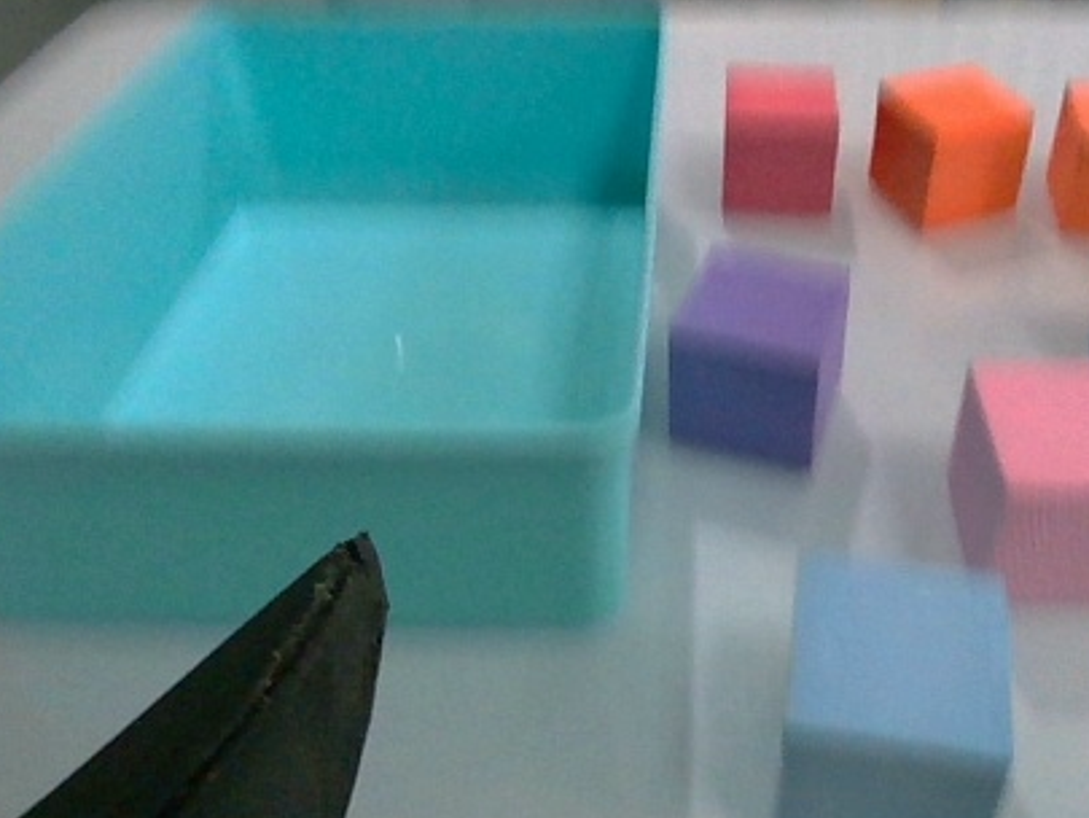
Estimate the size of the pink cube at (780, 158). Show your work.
Real size ≈ 7.8 cm
Edges: (778, 214), (784, 68)
Apparent size = √((784 - 778)² + (214 - 68)²) = 146 px
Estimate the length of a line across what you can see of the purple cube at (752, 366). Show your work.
Real size ≈ 8.0 cm
Edges: (738, 454), (771, 255)
Apparent size = √((771 - 738)² + (454 - 255)²) = 202 px
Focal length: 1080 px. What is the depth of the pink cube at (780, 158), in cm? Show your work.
Distance from the camera = focal length × real size / apparent size = 1080 × 7.8 / 146 = 57.7 cm
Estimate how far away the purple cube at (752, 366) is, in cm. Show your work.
Distance from the camera = focal length × real size / apparent size = 1080 × 8.0 / 202 = 42.8 cm
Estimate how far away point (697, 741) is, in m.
0.335
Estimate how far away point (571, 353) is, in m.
0.488
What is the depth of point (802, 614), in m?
0.300
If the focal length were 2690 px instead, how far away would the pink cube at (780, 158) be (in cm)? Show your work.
Distance from the camera = focal length × real size / apparent size = 2690 × 7.8 / 146 = 143.7 cm
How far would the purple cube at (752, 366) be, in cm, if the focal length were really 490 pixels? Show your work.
Distance from the camera = focal length × real size / apparent size = 490 × 8.0 / 202 = 19.4 cm
